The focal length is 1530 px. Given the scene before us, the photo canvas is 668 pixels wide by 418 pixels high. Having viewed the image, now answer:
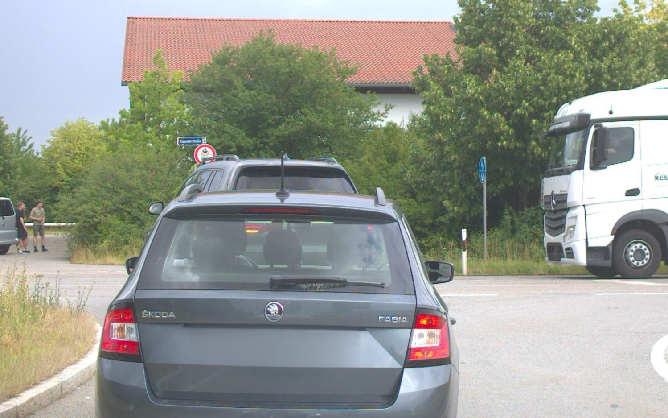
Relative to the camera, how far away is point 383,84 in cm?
5793

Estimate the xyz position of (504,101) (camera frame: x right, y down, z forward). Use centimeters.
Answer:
(461, -290, 4129)

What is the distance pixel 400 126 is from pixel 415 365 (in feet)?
141

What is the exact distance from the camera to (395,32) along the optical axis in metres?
68.5

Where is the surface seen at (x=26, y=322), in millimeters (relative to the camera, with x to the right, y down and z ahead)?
(-2683, 982, 13319)

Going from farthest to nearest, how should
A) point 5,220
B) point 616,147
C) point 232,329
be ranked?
point 5,220
point 616,147
point 232,329

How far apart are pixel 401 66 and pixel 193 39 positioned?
32.3 feet

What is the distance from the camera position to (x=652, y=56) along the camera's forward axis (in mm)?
42228

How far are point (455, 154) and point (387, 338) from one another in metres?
37.3

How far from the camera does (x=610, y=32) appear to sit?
41.4m

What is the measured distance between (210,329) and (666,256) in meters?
24.8

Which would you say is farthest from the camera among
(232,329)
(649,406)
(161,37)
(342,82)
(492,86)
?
(161,37)

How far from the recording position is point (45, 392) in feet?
33.3

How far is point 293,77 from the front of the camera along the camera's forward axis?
158ft

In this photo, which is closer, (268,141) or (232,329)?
(232,329)

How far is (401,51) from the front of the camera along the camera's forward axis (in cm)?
6375

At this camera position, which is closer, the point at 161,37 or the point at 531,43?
the point at 531,43

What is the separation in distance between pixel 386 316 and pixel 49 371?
190 inches

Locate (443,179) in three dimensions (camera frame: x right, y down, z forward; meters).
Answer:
(3.05, -0.81, 42.57)

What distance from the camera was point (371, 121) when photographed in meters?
49.7

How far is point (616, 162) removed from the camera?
29894mm

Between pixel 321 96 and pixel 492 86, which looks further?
pixel 321 96

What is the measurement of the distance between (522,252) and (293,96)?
34.8 feet
